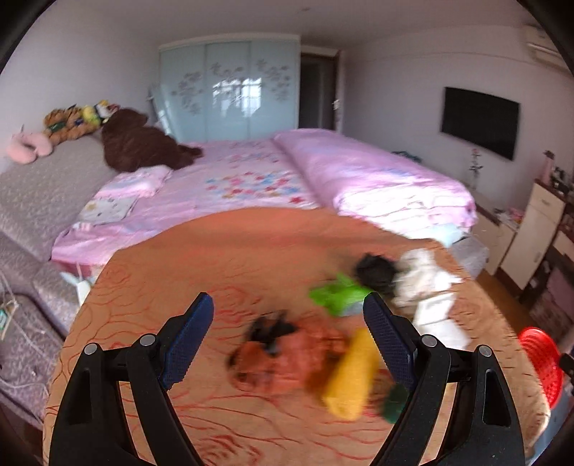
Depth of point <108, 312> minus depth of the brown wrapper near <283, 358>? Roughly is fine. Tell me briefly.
6 cm behind.

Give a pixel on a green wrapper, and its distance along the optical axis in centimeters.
<337, 296>, 23 cm

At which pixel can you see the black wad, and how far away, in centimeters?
<377, 271>, 25 cm

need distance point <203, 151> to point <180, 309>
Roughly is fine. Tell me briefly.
Roughly 162 cm in a straight line.

